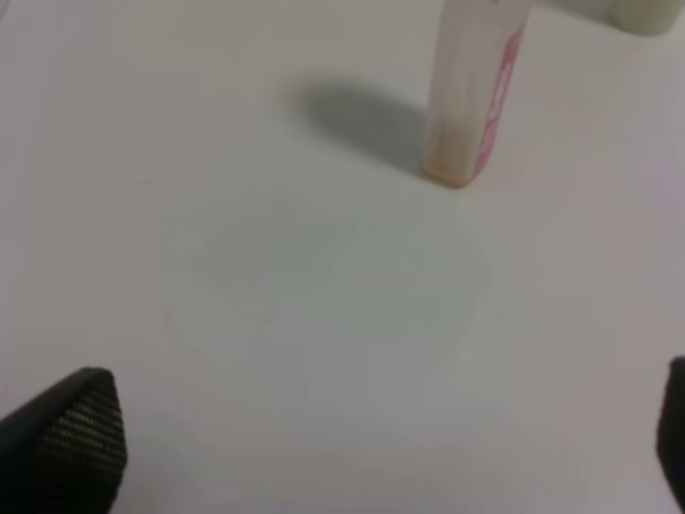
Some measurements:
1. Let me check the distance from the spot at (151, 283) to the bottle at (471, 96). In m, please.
Straight line: 0.188 m.
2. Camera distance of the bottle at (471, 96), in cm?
32.7 cm or so.
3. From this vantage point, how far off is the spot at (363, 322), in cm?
32.2 cm.
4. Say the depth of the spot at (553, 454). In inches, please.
Roughly 11.0 in from the viewpoint.
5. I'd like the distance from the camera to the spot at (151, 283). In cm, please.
Approximately 33.5 cm.
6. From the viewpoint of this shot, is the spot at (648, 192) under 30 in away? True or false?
True
